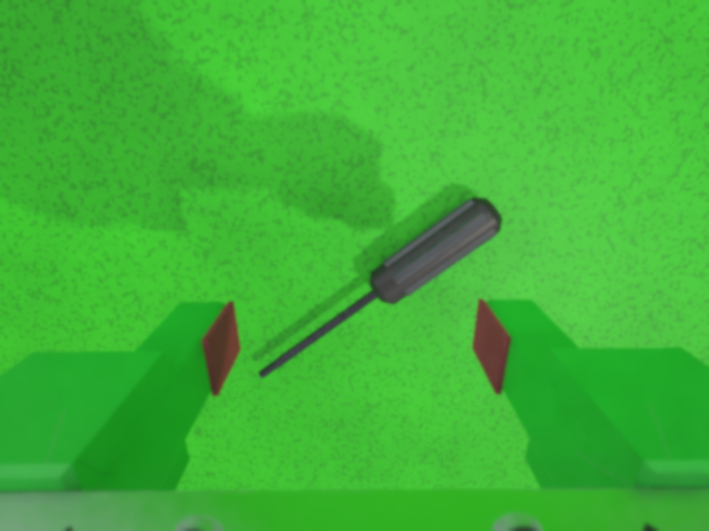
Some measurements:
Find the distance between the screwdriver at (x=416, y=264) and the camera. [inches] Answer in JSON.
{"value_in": 5.2}
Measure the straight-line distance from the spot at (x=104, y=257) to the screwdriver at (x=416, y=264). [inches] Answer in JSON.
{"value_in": 5.0}
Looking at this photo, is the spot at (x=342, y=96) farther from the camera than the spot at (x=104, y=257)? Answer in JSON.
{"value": false}
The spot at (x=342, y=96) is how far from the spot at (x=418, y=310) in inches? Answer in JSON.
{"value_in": 3.6}
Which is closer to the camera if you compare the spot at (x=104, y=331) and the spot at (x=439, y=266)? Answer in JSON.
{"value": "spot at (x=439, y=266)"}
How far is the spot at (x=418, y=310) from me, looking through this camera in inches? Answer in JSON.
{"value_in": 6.2}
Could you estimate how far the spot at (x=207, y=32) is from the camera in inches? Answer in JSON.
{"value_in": 4.8}
